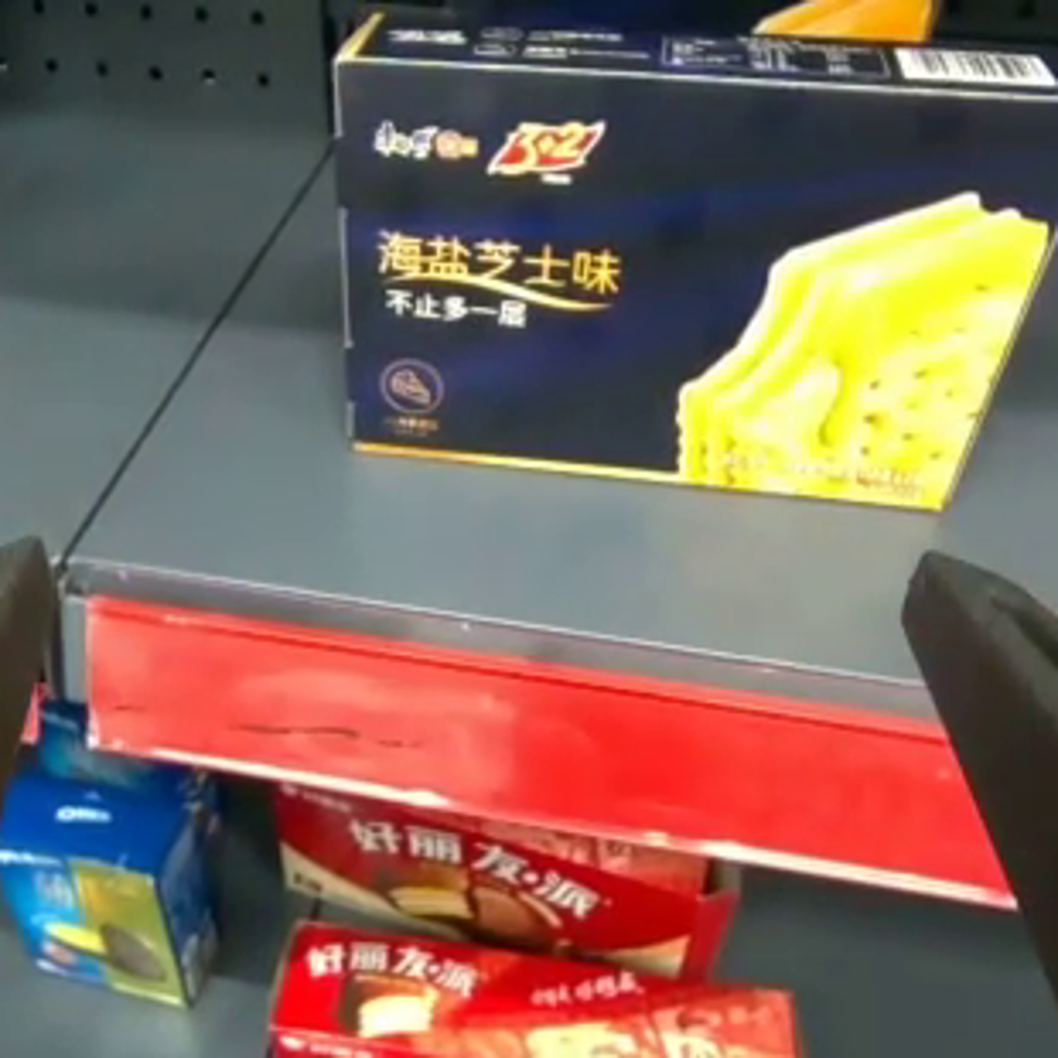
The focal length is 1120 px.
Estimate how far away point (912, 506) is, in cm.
30.7
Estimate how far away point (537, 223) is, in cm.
27.4
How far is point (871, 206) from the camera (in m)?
0.26
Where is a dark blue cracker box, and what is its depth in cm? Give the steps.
Pixel: (715, 308)
Opposite edges: (342, 255), (1052, 255)
Size in pixels = 1052 − 342 = 710 px
Real size ≈ 17.2 cm
Distance = focal length × real size ÷ size in pixels = 1120 × 17.2 ÷ 710 = 27.1 cm
